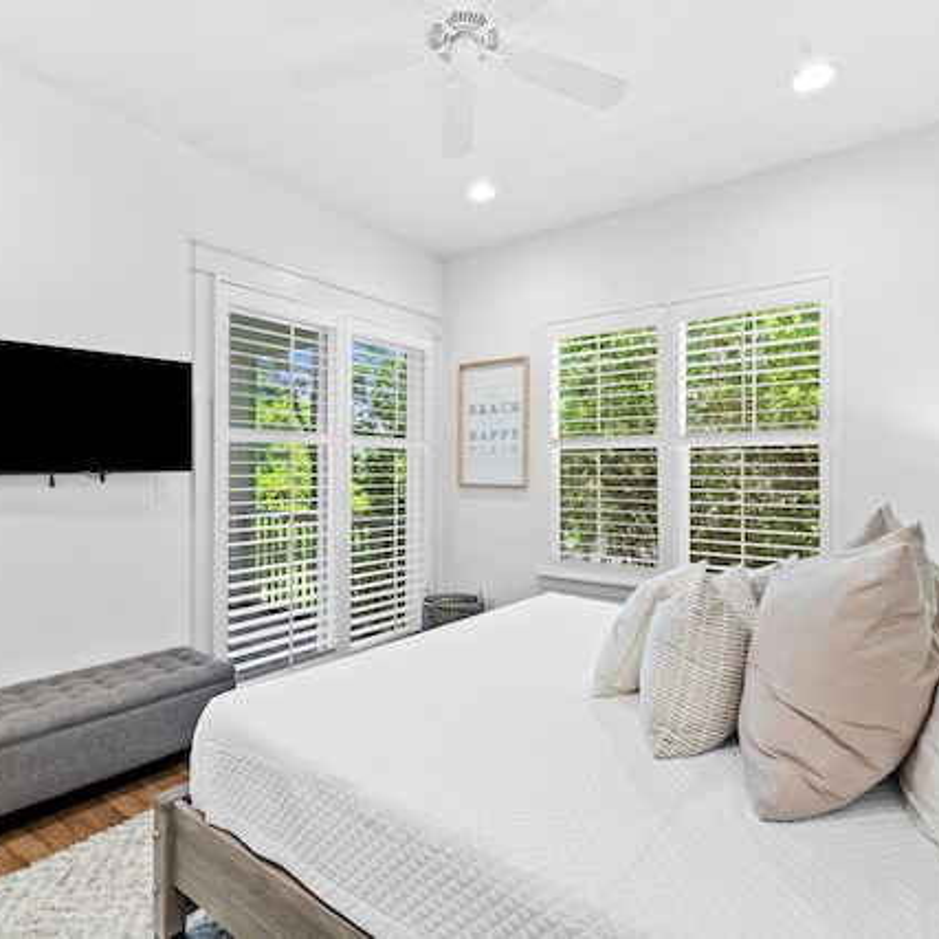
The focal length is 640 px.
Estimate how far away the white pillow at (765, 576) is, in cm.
177.4
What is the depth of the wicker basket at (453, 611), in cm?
413.7
